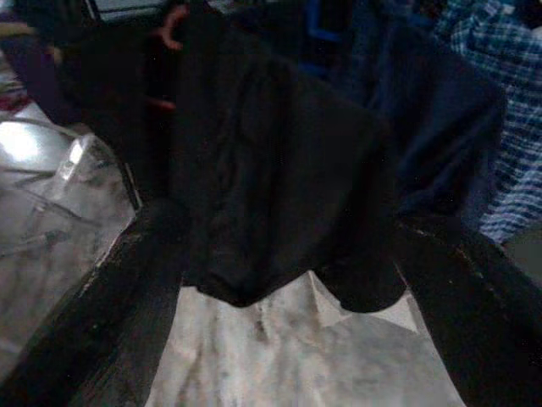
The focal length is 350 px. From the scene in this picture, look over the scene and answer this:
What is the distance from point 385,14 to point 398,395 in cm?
73.9

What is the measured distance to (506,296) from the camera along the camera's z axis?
6.1 centimetres

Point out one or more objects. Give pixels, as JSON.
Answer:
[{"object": "black garment", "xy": [271, 170]}]

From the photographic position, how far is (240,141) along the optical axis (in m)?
0.292

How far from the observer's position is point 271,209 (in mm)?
336

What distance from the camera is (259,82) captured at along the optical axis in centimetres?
27.2

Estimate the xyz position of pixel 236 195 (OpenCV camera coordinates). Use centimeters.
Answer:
(-3.4, -0.7, 32.2)

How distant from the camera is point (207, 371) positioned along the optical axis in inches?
29.78

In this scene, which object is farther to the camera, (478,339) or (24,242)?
(24,242)

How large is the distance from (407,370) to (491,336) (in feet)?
2.701

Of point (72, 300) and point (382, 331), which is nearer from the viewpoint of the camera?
point (72, 300)

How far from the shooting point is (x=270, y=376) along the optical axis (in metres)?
0.753

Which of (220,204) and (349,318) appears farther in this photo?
(349,318)

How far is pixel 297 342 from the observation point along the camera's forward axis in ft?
2.638

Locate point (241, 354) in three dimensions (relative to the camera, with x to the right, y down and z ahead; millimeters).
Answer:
(-72, 346, 784)

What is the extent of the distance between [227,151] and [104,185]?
978mm

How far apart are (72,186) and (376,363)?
1.037 metres

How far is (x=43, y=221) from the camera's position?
3.304ft
